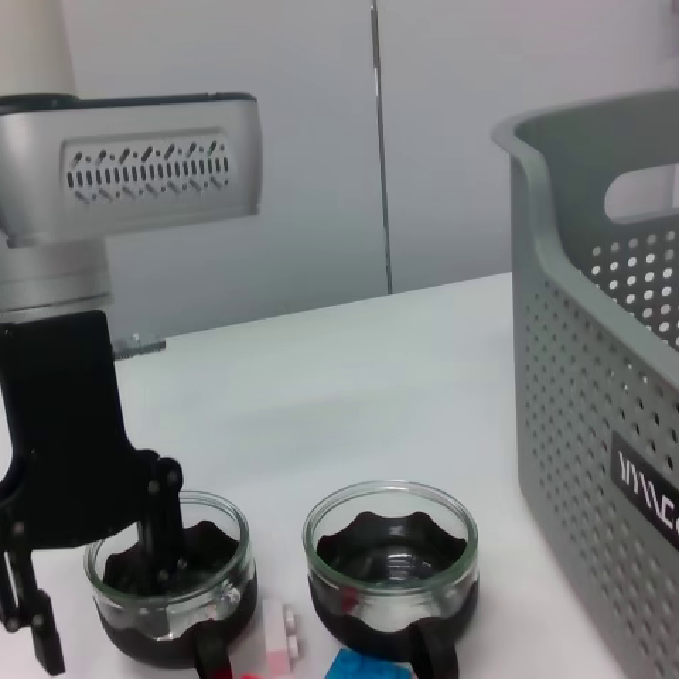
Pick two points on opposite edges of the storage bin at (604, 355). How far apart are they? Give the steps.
True size: about 23.5 cm
Edges: (597, 101), (597, 630)
Size in the image = 630 - 101 = 529 px
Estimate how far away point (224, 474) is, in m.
0.510
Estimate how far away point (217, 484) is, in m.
0.503
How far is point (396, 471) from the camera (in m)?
0.490
